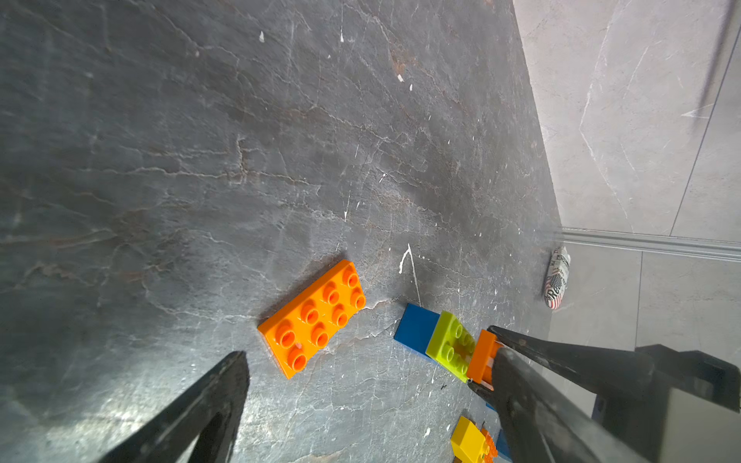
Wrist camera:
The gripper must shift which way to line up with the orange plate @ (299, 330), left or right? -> Left.
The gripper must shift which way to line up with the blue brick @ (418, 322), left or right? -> Right.
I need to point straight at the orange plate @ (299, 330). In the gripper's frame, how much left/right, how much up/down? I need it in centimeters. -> 3.8 centimeters left and 2.7 centimeters down.
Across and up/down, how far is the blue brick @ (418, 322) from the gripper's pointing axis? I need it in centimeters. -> 4.1 centimeters right and 7.8 centimeters down.
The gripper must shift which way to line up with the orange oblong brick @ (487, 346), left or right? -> Right.
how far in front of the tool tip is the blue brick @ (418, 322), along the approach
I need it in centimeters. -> Roughly 9.3 centimeters.
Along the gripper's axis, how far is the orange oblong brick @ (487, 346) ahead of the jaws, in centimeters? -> Roughly 5.8 centimeters.
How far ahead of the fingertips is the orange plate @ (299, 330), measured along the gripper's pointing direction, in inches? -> Roughly 1.6 inches.
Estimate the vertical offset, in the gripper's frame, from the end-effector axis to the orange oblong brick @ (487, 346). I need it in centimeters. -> 6.2 centimeters down.
